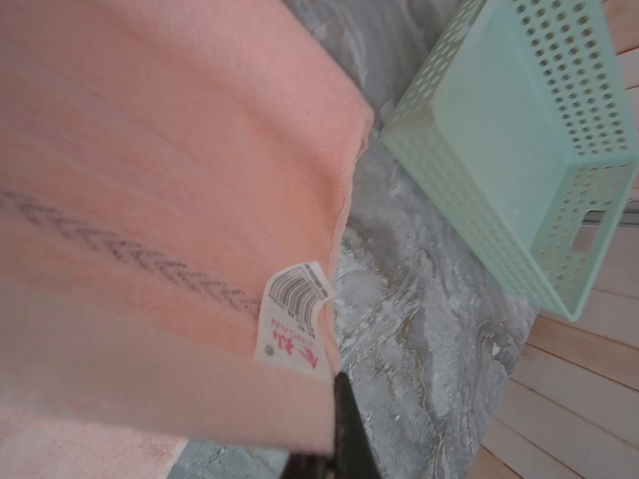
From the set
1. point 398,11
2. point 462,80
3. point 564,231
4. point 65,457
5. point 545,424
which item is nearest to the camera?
point 65,457

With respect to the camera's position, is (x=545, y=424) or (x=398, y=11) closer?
(x=398, y=11)

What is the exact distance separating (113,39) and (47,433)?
0.755 feet

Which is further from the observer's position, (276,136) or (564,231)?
(564,231)

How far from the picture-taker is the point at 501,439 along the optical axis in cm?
45.7

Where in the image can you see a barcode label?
[294, 315]

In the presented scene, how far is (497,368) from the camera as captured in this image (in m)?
0.416

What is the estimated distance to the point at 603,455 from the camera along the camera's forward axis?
14.58 inches

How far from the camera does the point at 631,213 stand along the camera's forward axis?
17.71 inches

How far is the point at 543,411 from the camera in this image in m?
0.435

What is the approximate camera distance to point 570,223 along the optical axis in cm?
38.3

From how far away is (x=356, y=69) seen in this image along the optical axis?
0.835 feet

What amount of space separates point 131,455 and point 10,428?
0.241 ft

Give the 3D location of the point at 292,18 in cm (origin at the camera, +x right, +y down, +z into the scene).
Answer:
(-1.9, -14.6, 19.1)

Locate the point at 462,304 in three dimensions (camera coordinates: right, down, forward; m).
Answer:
(0.191, 0.082, 0.362)

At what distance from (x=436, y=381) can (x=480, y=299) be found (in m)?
0.121

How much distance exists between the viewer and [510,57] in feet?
1.124

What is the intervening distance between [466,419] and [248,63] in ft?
1.611

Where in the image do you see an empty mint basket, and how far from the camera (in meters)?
(505, 141), 0.359 meters
